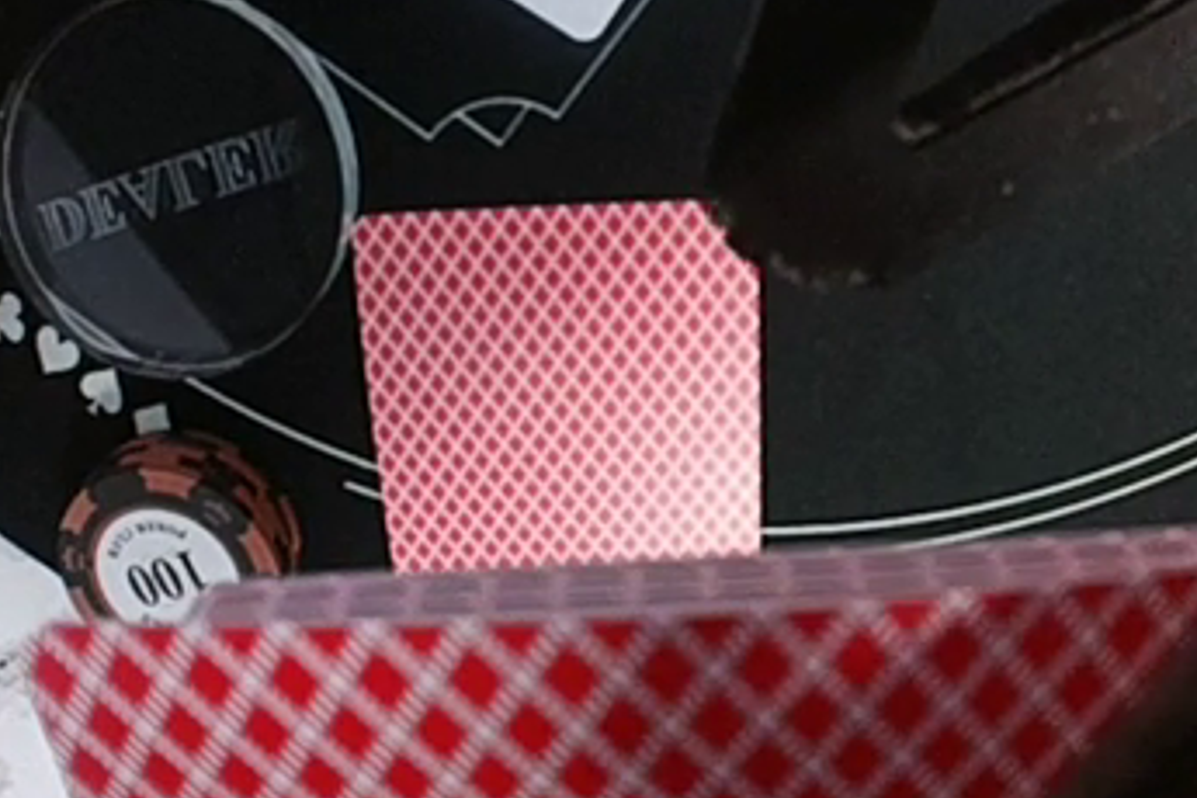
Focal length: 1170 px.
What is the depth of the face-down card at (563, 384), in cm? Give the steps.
Actual size ≈ 6.4 cm
Edge pixels: (369, 396), (761, 372)
Size in pixels = √((761 - 369)² + (396 - 372)²) = 393 px
Depth = focal length × actual size / size in pixels = 1170 × 6.4 / 393 = 19.1 cm
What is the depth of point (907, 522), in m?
0.200
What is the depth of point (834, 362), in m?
0.189
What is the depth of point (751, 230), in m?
0.085
